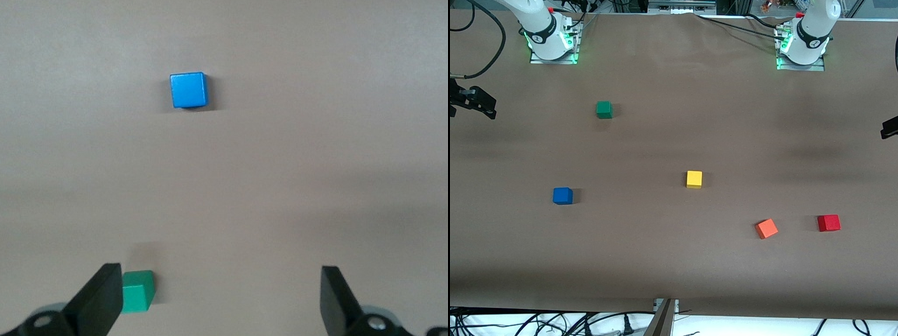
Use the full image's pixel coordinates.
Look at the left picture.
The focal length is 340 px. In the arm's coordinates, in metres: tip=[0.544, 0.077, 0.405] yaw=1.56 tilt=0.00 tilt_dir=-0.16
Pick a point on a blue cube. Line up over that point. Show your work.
Blue cube: pixel (188, 91)
Where the gripper would land: (238, 158)
Gap right in the picture: about -0.071 m
Gap up in the picture: about 0.109 m
Picture right, in the arm's axes = (cos(yaw), sin(yaw)) = (cos(1.56), sin(1.56)) = (0.011, 1.000)
Picture up, in the arm's axes = (-sin(yaw), cos(yaw)) = (-1.000, 0.011)
Move = gap right * picture right + gap up * picture up = -0.071 * (0.011, 1.000) + 0.109 * (-1.000, 0.011) = (-0.110, -0.070) m
New position = tip + move = (0.544, 0.077) + (-0.110, -0.070) = (0.434, 0.007) m
Length of the move = sqrt((-0.110)^2 + (-0.070)^2) = 0.130 m
Lined up before moving (within 0.02 m)? 0.130 >= 0.02, so no
